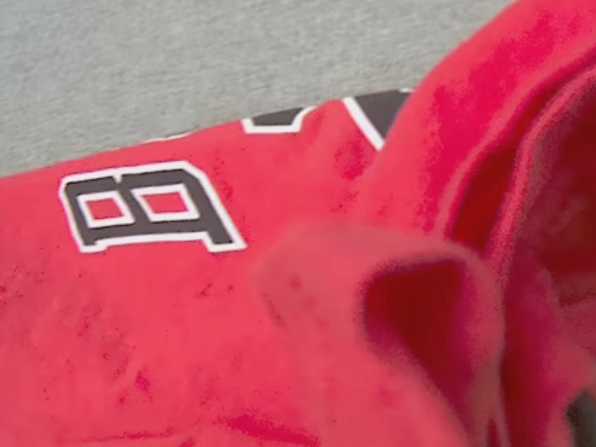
Prompt: Range to the red cloth at pixel x=152, y=332? No need to be exact.
Response: about 8 in

Prompt: what depth is the spot at pixel x=279, y=26 at
No need to be exact.
Response: about 9 in

Prompt: Find the depth of the spot at pixel x=24, y=228. No need to be exact.
Response: about 10 in

Prompt: What distance separates the spot at pixel x=131, y=26 from the camera? No need to be exact.
Response: about 11 in

